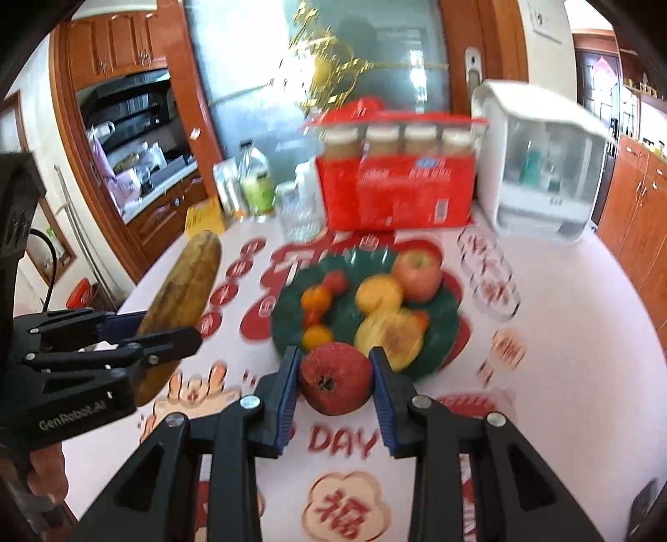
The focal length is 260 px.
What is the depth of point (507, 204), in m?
0.36
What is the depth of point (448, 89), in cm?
39.7
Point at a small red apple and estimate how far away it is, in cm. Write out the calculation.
Location: (415, 268)
Edge pixels: (416, 249), (416, 302)
Size in pixels = 302 - 249 = 53 px
Physical size: about 6.8 cm
Distance = focal length * physical size / size in pixels = 260 * 6.8 / 53 = 33.4 cm
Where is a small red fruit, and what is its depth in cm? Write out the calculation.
Location: (337, 281)
Edge pixels: (326, 273), (347, 290)
Size in pixels = sqrt((347 - 326)^2 + (290 - 273)^2) = 27 px
Physical size: about 3.8 cm
Distance = focal length * physical size / size in pixels = 260 * 3.8 / 27 = 36.6 cm
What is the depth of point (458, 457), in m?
0.05
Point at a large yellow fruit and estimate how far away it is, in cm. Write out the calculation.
Location: (380, 290)
Edge pixels: (355, 298), (402, 289)
Size in pixels = sqrt((402 - 355)^2 + (298 - 289)^2) = 48 px
Physical size: about 5.9 cm
Distance = focal length * physical size / size in pixels = 260 * 5.9 / 48 = 32.0 cm
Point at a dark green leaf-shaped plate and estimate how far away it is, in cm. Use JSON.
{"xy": [344, 317], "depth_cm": 33.7}
